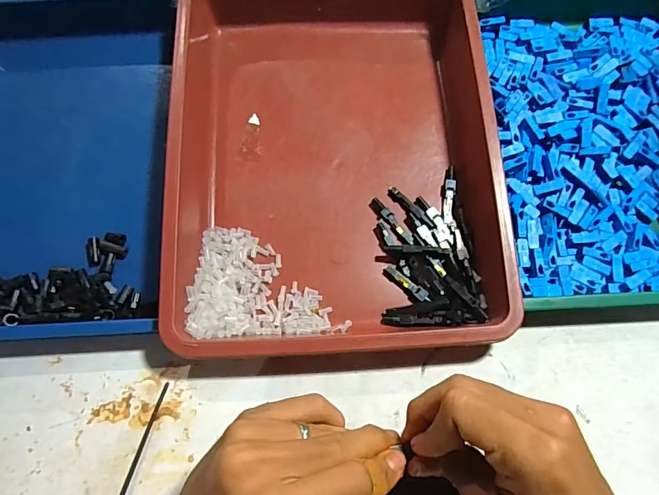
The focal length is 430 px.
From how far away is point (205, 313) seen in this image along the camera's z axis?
0.328 metres

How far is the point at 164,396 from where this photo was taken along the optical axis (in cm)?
31.7

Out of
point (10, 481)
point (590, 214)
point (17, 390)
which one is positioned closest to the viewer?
point (10, 481)

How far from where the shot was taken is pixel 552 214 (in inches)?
14.56

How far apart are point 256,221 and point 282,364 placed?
128 mm

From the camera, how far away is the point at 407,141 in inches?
16.08

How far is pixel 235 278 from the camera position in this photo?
0.359 meters

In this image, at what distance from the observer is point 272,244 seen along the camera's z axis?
0.377 m

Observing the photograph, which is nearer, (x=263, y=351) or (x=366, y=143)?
(x=263, y=351)

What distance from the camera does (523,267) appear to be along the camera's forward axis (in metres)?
0.350

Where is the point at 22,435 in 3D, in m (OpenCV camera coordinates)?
(-0.217, 0.134, 0.303)

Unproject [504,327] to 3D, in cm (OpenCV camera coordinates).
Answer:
(13.0, 5.9, 30.7)

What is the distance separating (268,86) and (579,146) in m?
0.297

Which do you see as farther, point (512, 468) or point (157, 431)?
point (157, 431)

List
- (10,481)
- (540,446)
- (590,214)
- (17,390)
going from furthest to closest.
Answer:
(590,214), (17,390), (10,481), (540,446)

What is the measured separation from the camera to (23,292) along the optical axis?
14.36 inches

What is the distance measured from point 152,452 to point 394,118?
1.133ft

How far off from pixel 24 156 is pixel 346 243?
0.305 m

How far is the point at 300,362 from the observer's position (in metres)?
0.338

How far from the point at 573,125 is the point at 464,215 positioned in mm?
134

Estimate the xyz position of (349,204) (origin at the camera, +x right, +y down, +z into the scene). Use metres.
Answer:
(0.019, -0.038, 0.391)

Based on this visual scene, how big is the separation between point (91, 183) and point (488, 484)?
0.400 metres
